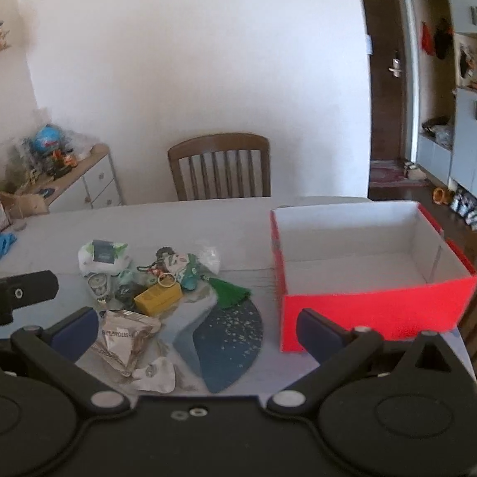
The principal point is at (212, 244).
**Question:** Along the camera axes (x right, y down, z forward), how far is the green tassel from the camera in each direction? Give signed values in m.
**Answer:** (0.050, 0.094, 0.507)

